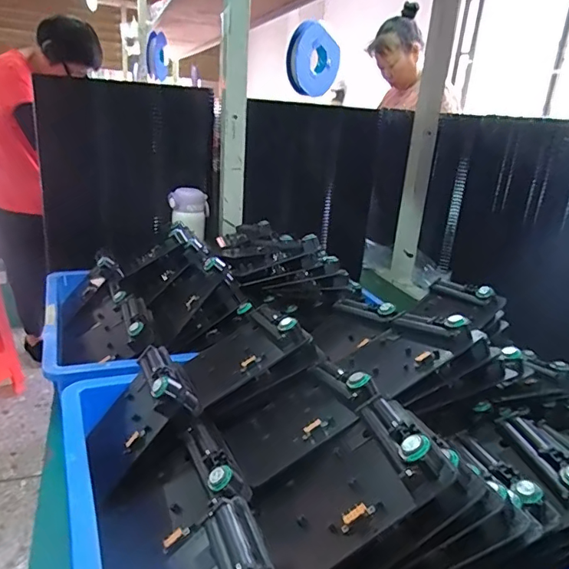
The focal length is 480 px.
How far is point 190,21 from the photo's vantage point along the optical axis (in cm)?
240.7

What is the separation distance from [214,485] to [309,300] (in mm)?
361

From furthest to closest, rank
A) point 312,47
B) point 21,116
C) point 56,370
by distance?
point 21,116
point 312,47
point 56,370

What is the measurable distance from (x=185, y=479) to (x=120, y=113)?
34.18 inches

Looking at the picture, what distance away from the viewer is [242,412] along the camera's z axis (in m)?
0.484

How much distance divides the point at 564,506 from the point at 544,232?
2.112ft

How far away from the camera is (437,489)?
28.5 cm

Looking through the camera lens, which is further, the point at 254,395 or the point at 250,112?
the point at 250,112

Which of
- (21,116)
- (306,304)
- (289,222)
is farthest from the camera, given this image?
(21,116)

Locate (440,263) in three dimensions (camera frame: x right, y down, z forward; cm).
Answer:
(37.4, -5.1, 115.4)

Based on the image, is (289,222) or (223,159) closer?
(223,159)

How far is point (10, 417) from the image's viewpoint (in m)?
1.838

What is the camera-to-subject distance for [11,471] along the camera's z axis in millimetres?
1568

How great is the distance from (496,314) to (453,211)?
522mm

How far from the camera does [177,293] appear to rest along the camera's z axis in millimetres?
709

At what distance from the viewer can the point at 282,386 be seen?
494 mm

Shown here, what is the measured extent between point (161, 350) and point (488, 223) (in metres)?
0.781

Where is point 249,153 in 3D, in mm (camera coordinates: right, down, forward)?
(-78, -294, 1082)

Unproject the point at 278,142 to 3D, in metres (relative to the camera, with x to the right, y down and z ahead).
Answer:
(-0.013, -0.329, 1.112)

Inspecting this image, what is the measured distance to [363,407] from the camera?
382 mm

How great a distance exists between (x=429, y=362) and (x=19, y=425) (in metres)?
1.826

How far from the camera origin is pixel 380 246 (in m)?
1.322

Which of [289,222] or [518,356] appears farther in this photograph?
[289,222]
